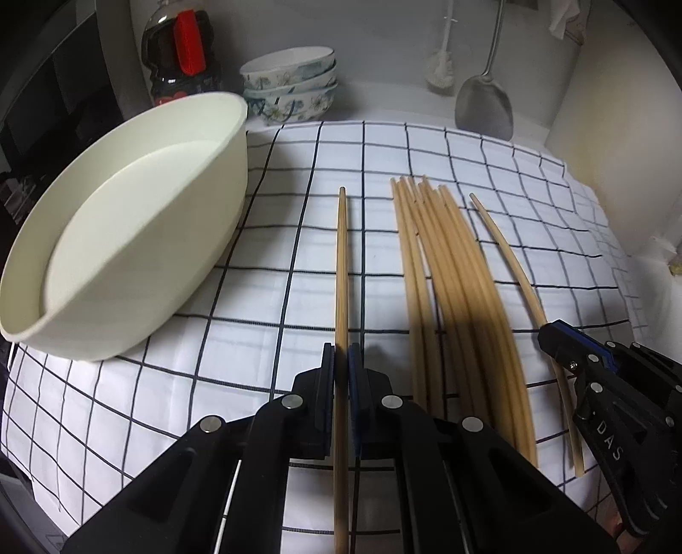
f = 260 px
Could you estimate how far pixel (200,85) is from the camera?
215 millimeters.

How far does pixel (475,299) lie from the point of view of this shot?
155 millimeters.

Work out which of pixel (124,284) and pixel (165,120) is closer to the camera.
Pixel (124,284).

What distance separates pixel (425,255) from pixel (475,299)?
47 millimeters.

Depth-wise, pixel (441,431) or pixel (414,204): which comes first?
Pixel (441,431).

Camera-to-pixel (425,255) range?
177 millimeters.

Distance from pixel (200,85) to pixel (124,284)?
283 millimeters.

